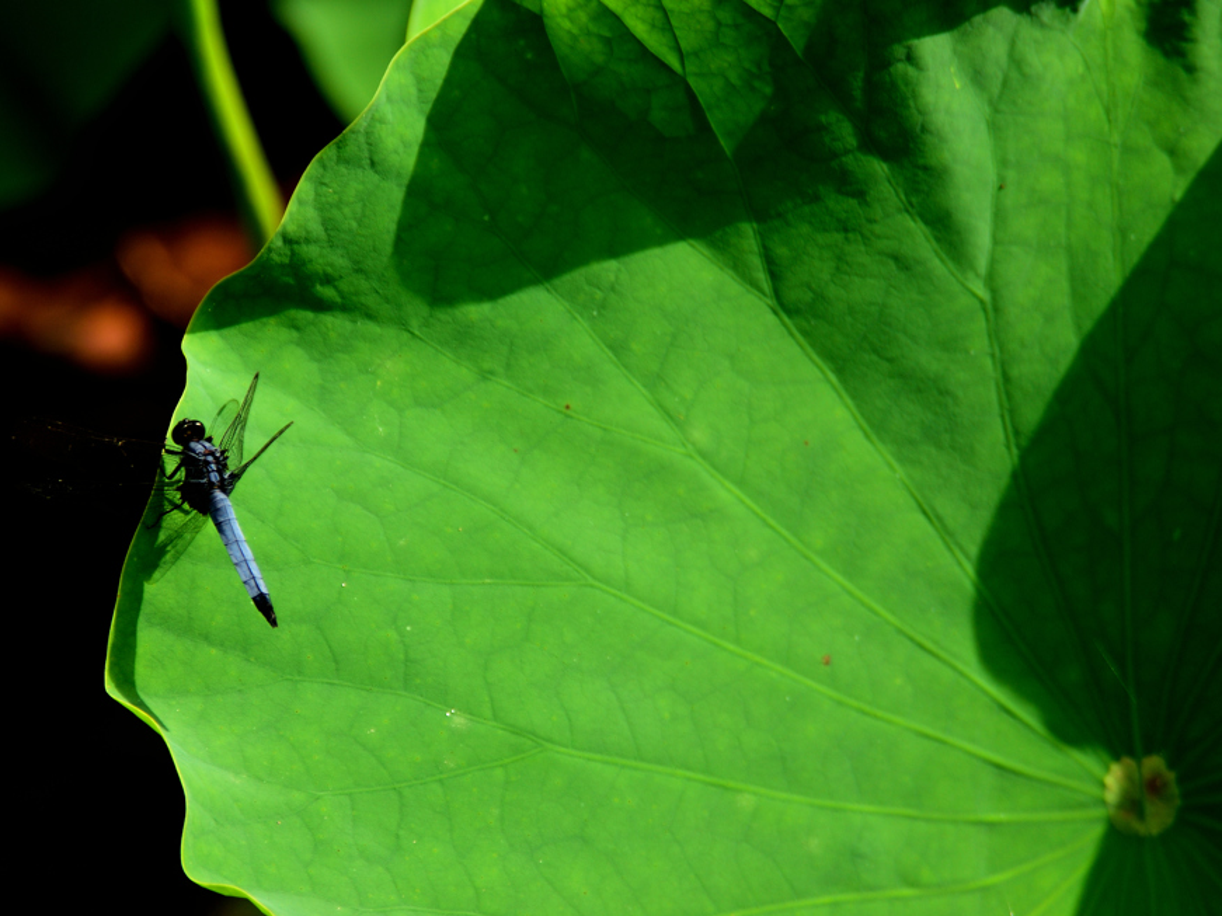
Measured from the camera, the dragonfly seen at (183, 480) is 28 centimeters away.
